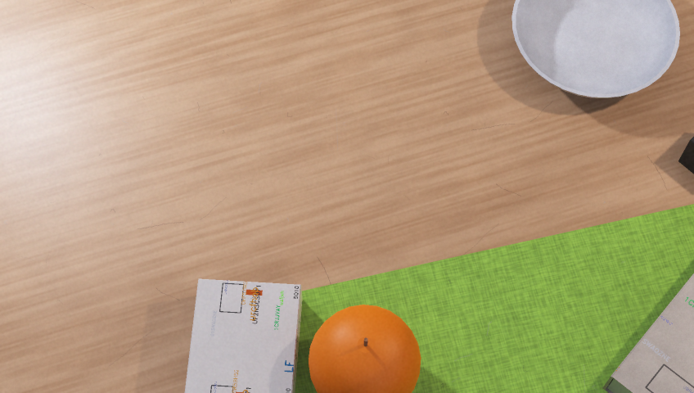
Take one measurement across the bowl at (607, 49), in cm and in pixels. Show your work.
Physical size ≈ 12.0 cm
Endpoints: (520, 49), (677, 49)
Size in pixels = 677 - 520 = 157 px
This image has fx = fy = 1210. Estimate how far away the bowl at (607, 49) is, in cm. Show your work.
Depth = focal length · physical size / size in pixels = 1210 · 12.0 / 157 = 92.5 cm
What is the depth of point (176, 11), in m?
0.976
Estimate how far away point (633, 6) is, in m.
0.968
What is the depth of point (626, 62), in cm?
95.3
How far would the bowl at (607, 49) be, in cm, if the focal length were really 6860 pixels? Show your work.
Depth = focal length · physical size / size in pixels = 6860 · 12.0 / 157 = 524.3 cm
